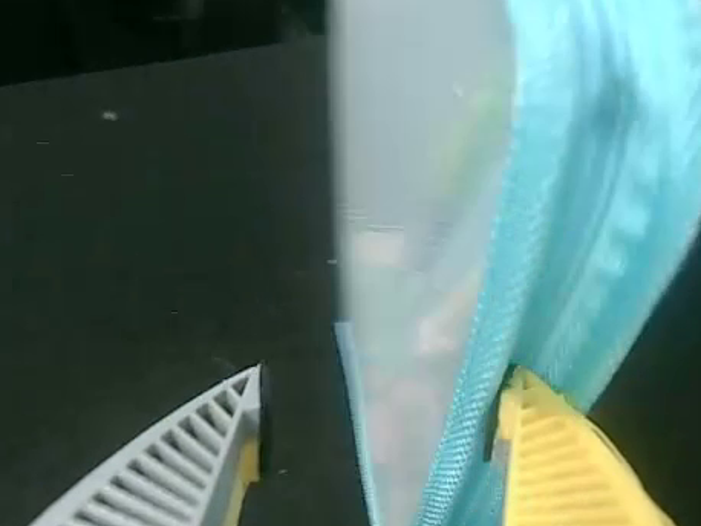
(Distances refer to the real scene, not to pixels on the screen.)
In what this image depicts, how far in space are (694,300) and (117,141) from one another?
0.33 metres

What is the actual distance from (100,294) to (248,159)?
0.12 meters

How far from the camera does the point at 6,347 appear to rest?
1.057 feet

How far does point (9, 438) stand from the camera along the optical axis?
292mm

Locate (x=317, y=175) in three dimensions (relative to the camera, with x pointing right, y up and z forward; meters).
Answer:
(-0.019, 0.050, 0.396)

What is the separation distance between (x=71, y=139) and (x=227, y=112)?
9.7cm

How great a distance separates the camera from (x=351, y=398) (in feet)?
0.95

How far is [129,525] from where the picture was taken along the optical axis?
0.09 metres

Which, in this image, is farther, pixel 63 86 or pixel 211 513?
pixel 63 86

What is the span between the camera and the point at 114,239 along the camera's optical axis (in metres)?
0.37

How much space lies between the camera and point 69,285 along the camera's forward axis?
347 millimetres

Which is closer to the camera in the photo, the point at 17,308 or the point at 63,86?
the point at 17,308

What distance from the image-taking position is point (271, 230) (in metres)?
0.37

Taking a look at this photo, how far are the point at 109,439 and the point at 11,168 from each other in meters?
0.20

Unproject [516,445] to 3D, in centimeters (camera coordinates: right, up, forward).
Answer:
(2.6, -2.8, 10.9)

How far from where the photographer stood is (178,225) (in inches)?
14.66

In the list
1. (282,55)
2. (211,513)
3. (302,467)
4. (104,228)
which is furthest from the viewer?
(282,55)

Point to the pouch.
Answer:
(478,207)
